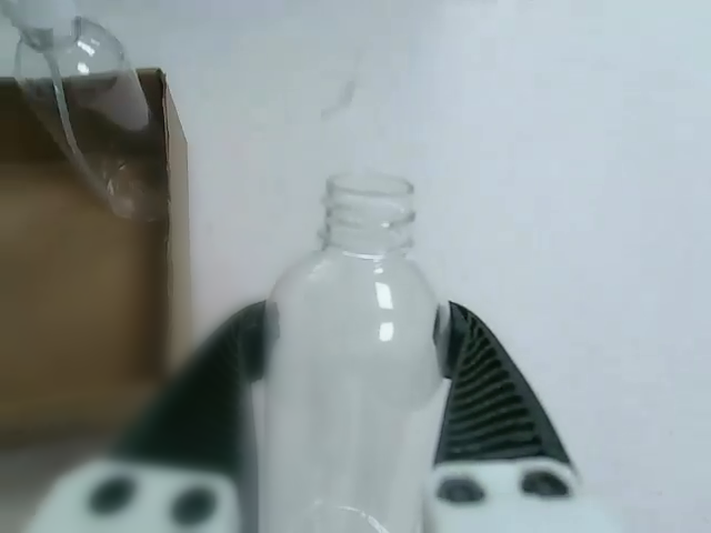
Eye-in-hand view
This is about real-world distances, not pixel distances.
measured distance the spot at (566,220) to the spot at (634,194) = 56 millimeters.
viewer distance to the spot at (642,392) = 249 millimeters.
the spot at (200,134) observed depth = 304 millimeters.
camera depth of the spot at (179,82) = 328 millimeters.
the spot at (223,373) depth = 108 millimeters.
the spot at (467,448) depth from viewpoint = 90 millimeters.
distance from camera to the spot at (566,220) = 307 millimeters.
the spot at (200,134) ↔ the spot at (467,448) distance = 269 millimeters.
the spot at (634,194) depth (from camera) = 323 millimeters.
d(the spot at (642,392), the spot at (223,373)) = 223 millimeters.
